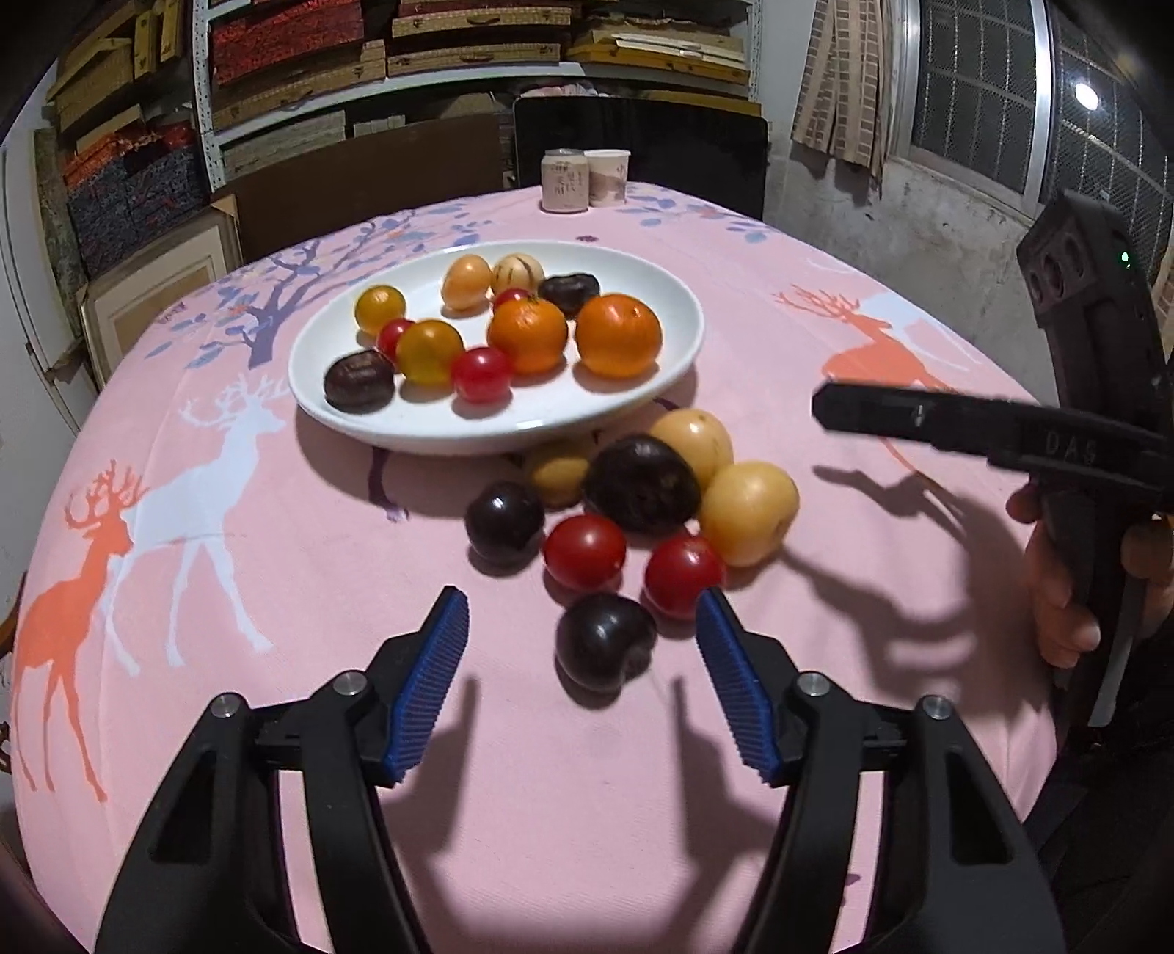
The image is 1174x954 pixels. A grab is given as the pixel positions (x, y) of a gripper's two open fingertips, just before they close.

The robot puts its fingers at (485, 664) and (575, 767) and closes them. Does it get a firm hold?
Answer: No

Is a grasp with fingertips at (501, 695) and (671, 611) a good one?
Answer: No

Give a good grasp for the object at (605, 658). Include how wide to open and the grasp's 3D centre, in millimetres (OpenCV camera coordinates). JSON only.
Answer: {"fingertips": [[533, 610], [672, 685]], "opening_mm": 55, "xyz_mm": [7, 55, 145]}

